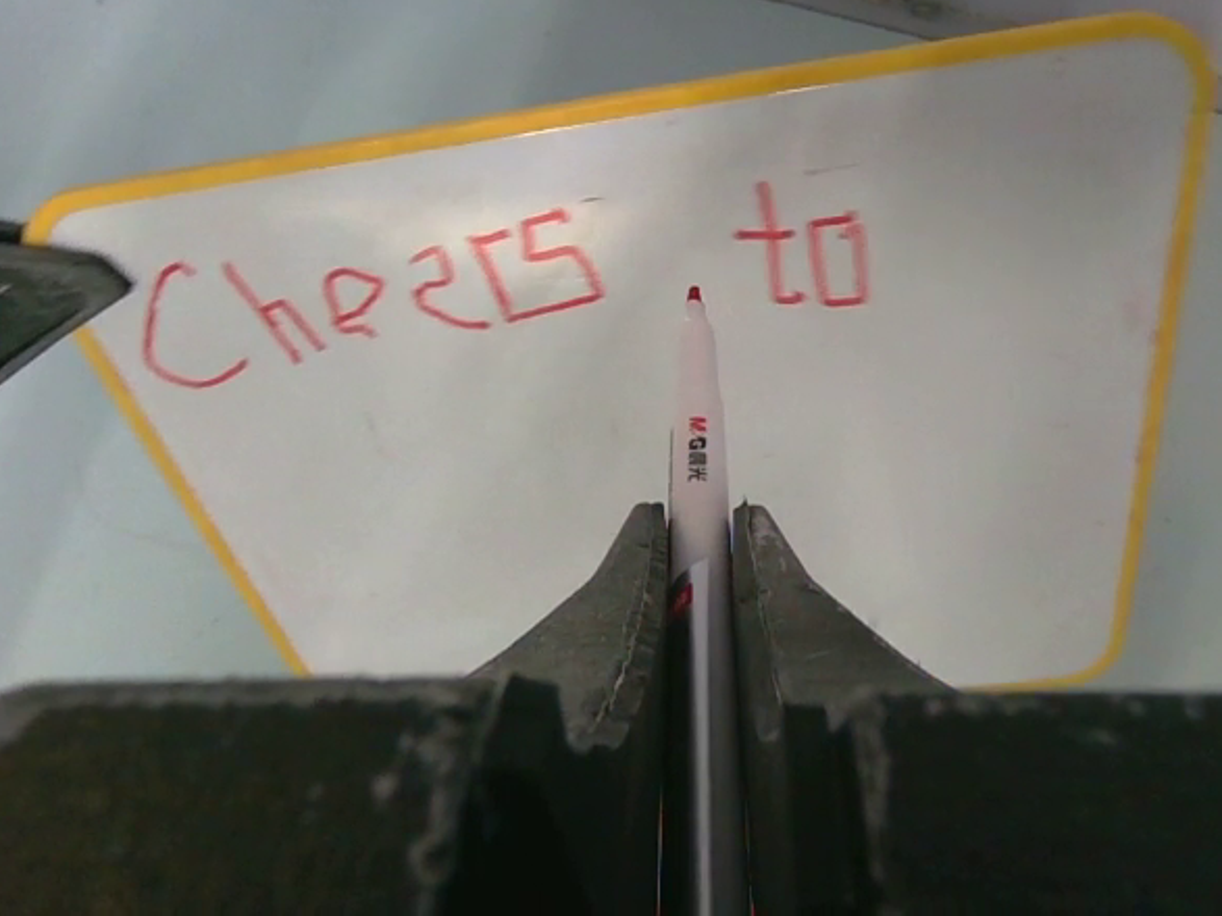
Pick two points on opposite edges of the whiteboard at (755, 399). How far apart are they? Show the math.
True size: about 34.8 cm
Edge pixels: (175, 487), (1173, 336)
Apparent size = sqrt((1173 - 175)^2 + (487 - 336)^2) = 1009 px
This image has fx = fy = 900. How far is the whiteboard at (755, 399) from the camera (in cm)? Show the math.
Distance from the camera = focal length * true size / apparent size = 900 * 34.8 / 1009 = 31.0 cm
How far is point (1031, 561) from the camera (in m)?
0.343
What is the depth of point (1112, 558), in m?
0.342
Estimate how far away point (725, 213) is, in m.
0.264
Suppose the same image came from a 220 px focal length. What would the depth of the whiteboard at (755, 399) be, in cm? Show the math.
Distance from the camera = focal length * true size / apparent size = 220 * 34.8 / 1009 = 7.6 cm
